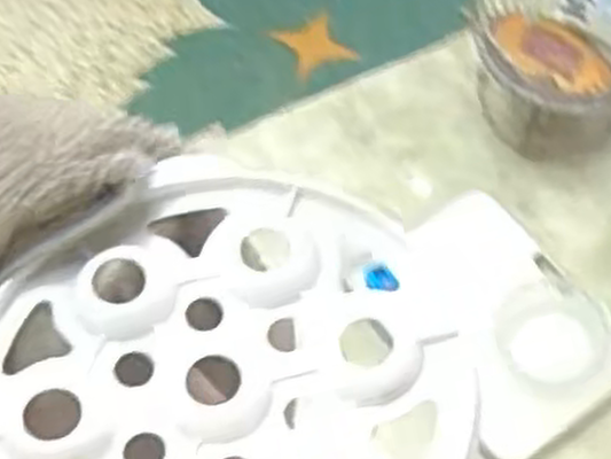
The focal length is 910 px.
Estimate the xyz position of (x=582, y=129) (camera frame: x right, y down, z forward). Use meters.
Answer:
(0.360, -0.130, 1.176)

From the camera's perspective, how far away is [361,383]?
26.1cm

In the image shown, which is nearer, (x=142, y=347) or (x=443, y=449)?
(x=443, y=449)

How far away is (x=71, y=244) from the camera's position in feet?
0.947

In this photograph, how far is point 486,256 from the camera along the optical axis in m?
1.014

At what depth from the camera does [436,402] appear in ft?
0.825

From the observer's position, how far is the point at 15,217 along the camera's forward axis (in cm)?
28.0

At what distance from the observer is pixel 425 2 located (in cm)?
209.3

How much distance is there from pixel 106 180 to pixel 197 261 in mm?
37

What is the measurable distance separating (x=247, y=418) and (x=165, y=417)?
2.3 cm

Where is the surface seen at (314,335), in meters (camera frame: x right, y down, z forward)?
(0.003, 0.032, 0.272)

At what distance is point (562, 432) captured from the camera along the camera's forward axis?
3.101ft

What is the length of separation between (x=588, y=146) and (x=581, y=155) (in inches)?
0.63

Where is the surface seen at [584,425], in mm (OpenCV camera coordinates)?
(298, 209, 948)

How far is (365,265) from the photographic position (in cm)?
28.2

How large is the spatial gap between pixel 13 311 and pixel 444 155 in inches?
36.95

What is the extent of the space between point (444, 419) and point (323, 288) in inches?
2.26

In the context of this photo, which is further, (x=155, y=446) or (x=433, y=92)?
(x=433, y=92)

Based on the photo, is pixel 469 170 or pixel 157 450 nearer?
pixel 157 450

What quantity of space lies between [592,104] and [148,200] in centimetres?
86.1

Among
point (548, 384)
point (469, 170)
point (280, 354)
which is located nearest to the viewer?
point (280, 354)

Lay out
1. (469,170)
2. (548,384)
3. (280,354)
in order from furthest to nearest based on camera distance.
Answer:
(469,170) > (548,384) > (280,354)

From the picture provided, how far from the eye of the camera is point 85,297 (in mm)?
280
